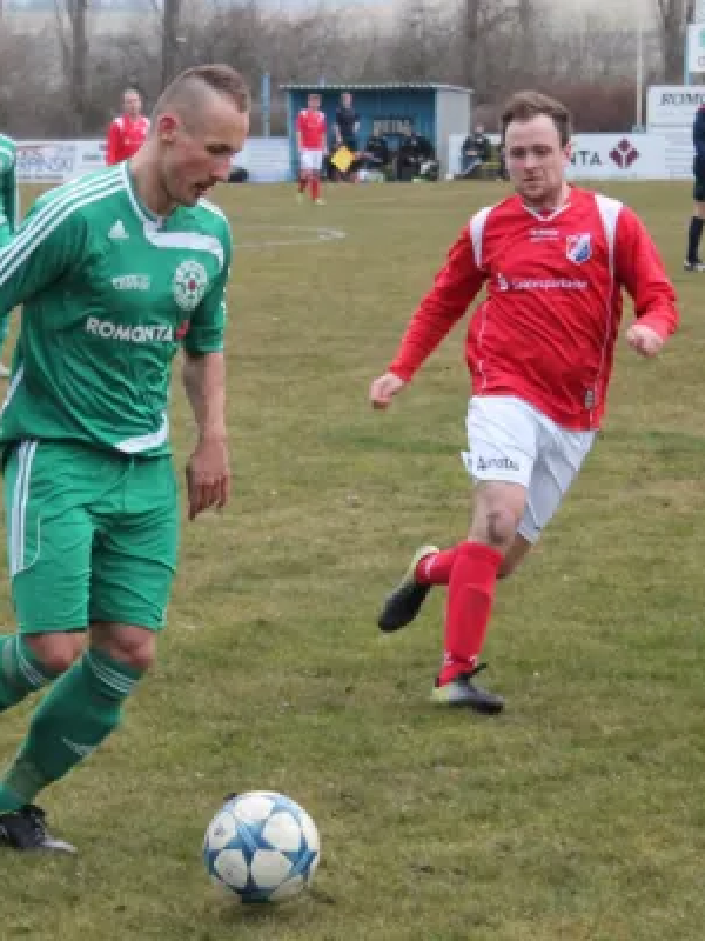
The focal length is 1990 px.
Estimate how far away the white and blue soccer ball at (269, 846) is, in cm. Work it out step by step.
Endpoints: (202, 846), (321, 846)
Actual span ~ 28.2 cm
Span in the image = 321 - 202 = 119 px
Depth = focal length * actual span / span in the image = 1990 * 28.2 / 119 = 471.6 cm
